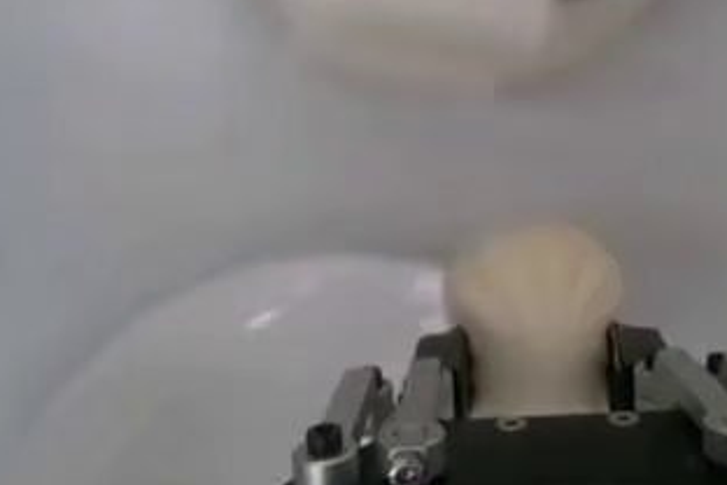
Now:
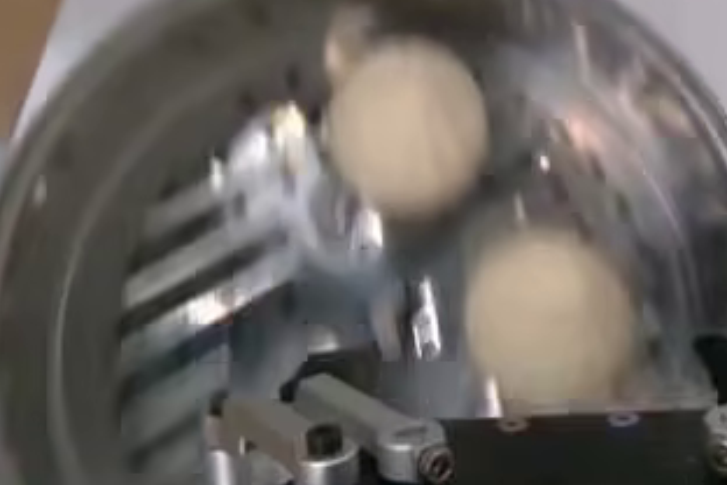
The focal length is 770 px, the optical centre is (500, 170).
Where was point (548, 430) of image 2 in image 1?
on the gripper
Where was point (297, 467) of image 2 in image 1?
on the gripper
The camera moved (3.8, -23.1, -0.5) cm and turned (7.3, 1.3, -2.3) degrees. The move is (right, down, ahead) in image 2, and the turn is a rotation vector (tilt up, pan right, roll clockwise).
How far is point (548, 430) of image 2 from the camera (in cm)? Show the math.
Same point in image 1: it moves with the camera, so can't triangulate
Depth ~ 15.9 cm
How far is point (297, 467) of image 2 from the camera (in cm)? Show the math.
Same point in image 1: it moves with the camera, so can't triangulate
Depth ~ 14.3 cm
